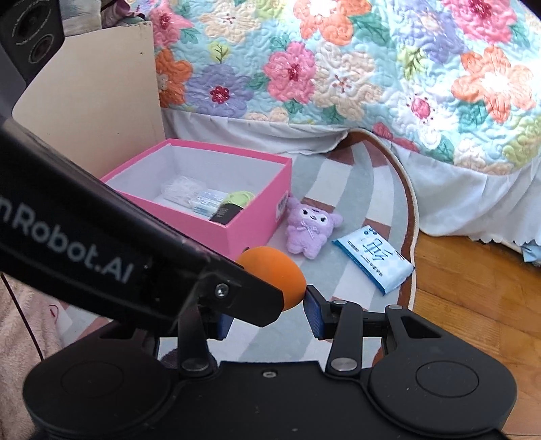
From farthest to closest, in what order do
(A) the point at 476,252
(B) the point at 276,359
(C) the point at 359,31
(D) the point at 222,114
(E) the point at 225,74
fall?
(D) the point at 222,114 → (E) the point at 225,74 → (A) the point at 476,252 → (C) the point at 359,31 → (B) the point at 276,359

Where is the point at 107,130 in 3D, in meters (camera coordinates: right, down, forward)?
(-0.320, -0.206, 0.390)

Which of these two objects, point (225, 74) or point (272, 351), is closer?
point (272, 351)

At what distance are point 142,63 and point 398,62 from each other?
0.506 metres

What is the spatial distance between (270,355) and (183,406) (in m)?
0.255

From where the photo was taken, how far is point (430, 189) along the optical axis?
40.6 centimetres

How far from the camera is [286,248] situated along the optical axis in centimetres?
40.0

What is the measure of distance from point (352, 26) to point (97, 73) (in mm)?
470

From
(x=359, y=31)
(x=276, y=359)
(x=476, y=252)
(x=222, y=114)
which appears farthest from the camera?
(x=222, y=114)

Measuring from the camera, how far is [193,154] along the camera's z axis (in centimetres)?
48.5

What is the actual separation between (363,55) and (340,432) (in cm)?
49.0

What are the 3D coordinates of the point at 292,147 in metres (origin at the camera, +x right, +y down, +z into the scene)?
(0.056, -0.211, 0.584)

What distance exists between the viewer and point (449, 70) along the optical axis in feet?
0.922

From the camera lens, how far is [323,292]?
34.2 centimetres

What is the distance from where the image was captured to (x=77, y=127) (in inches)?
12.86

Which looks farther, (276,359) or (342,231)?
(342,231)

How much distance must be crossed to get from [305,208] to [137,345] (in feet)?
1.239

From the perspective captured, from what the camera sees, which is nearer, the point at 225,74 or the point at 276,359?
the point at 276,359

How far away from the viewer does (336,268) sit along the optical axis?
0.374 metres

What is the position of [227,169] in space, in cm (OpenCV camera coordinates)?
(-8.1, -12.7, 47.6)

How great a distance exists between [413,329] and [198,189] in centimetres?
46.6

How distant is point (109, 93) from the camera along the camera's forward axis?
1.170 feet

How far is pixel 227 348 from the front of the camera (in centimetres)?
27.8
